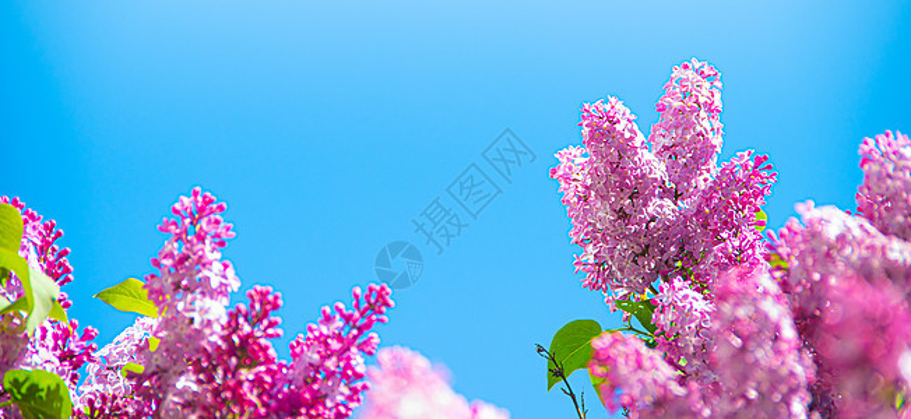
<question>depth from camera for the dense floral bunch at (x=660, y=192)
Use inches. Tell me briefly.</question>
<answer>The distance from the camera to the dense floral bunch at (x=660, y=192) is 24.2 in.</answer>
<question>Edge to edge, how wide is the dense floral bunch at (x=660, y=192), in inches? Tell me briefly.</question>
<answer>The true width of the dense floral bunch at (x=660, y=192) is 6.3 in.</answer>
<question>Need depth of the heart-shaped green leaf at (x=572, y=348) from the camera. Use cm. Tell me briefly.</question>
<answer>The depth of the heart-shaped green leaf at (x=572, y=348) is 66.4 cm.</answer>
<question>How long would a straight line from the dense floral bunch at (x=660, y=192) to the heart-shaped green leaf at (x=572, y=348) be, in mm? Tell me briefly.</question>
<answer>Straight-line distance, the dense floral bunch at (x=660, y=192) to the heart-shaped green leaf at (x=572, y=348): 146 mm.</answer>
